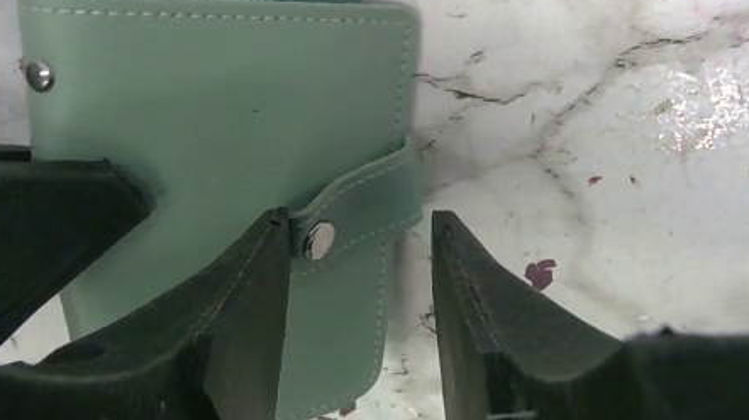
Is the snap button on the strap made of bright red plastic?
No, the snap button is a shiny silver color and looks like metal.
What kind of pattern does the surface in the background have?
It has a marble-like pattern with dark, irregular veins on a pale background.
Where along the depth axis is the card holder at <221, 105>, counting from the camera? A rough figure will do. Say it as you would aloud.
Fourteen centimetres.
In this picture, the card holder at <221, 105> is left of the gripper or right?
Left.
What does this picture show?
A green wallet-like case with a snap strap lies on a pale marbled surface, with black gripper parts reaching in around it.
